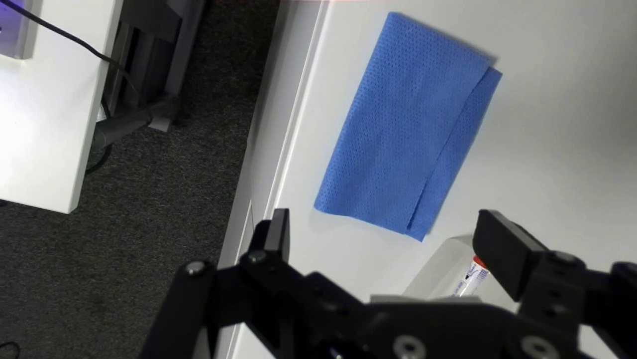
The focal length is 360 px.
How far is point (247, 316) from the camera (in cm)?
11.5
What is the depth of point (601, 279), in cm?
10.9
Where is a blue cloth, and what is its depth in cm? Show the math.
Location: (430, 80)
Opposite edges: (371, 223), (448, 37)
Span in the image = sqrt((448 - 371)^2 + (223 - 37)^2) = 201 px
True span: about 18.7 cm
Depth = focal length * true span / span in the image = 360 * 18.7 / 201 = 33.5 cm
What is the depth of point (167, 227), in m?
1.28
